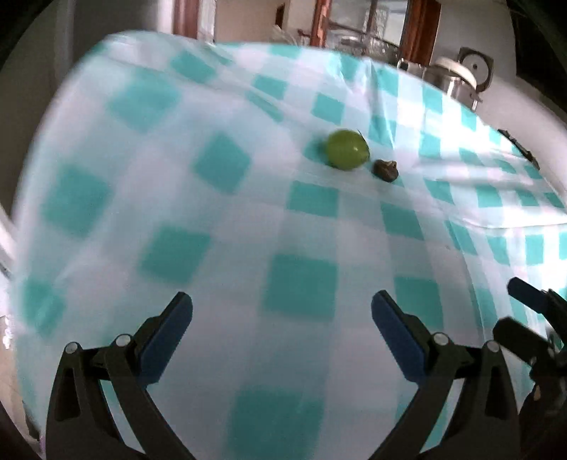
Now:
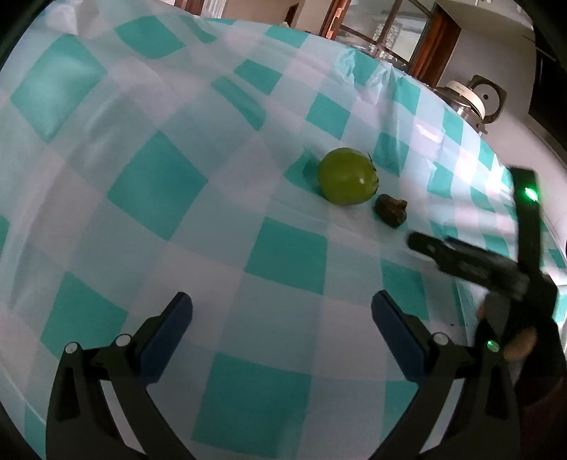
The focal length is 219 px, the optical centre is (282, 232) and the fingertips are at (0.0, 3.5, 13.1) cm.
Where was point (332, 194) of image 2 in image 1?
[336, 163]
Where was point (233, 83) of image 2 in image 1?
[253, 94]
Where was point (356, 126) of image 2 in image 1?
[351, 112]
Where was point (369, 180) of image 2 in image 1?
[361, 148]
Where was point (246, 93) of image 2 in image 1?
[264, 100]
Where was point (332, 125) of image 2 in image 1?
[332, 114]
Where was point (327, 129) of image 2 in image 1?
[329, 118]
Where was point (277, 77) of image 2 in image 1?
[285, 85]
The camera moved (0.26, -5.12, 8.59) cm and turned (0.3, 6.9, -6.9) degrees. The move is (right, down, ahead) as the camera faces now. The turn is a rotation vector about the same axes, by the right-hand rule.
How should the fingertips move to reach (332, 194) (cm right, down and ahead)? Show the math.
Same point in image 1: (336, 163)
Lens distortion: too large to triangulate
Estimated depth ~ 20.5 cm
Right of the camera = (x - centre x) * depth / focal length = (332 - 282) * 20.5 / 219 = 4.7 cm
Down from the camera = (y - centre y) * depth / focal length = (194 - 232) * 20.5 / 219 = -3.6 cm
From the fingertips = (right, down, depth) - fingertips = (4.7, -3.6, 20.5) - (0.0, 3.5, 13.1) = (4.7, -7.1, 7.4) cm
Between the fingers? no
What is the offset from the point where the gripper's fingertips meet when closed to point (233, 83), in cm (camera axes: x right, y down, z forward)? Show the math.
Same point in image 1: (253, 94)
Lens distortion: too large to triangulate
Estimated depth ~ 16.2 cm
Right of the camera ~ -4.6 cm
Down from the camera ~ -13.6 cm
From the fingertips = (right, down, depth) - fingertips = (-4.6, -13.6, 16.2) - (0.0, 3.5, 13.1) = (-4.6, -17.1, 3.1) cm
Between the fingers? no
